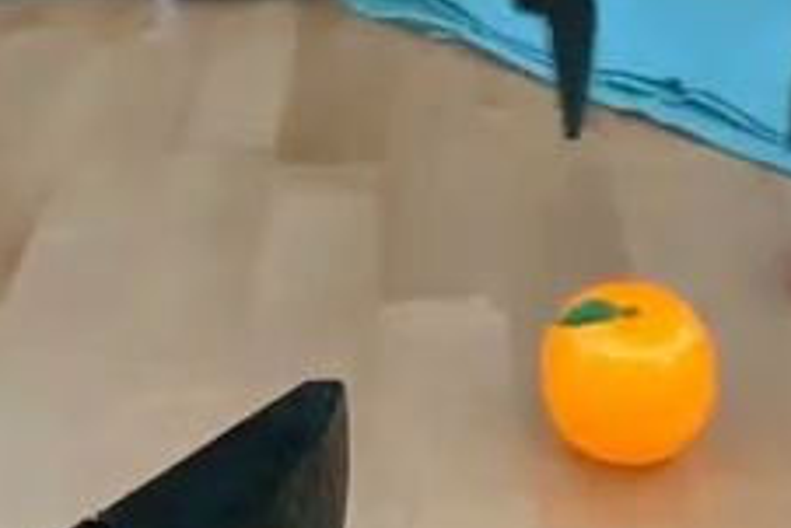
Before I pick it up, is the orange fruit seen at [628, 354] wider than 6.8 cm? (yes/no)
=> No
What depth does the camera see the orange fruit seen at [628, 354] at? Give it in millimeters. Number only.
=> 327
